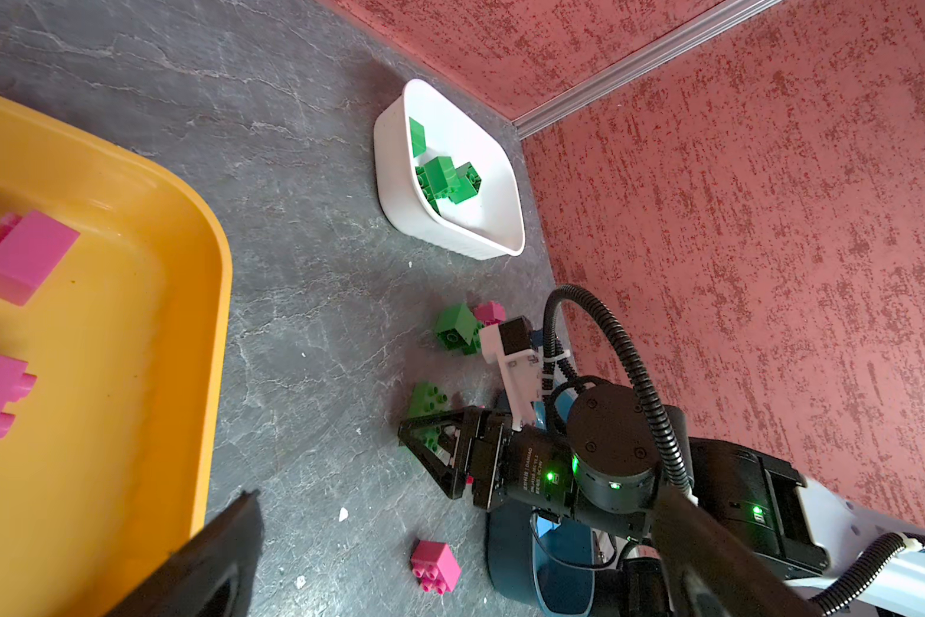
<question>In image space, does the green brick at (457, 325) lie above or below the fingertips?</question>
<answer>Above.</answer>
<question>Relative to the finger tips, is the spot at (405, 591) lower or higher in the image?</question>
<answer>Lower.</answer>
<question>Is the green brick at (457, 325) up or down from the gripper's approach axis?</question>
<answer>Down.</answer>
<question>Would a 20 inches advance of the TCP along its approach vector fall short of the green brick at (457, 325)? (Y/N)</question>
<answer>N.</answer>
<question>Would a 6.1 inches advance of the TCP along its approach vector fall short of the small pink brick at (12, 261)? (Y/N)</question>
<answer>N.</answer>
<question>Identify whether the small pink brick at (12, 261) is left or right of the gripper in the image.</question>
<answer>Left.</answer>
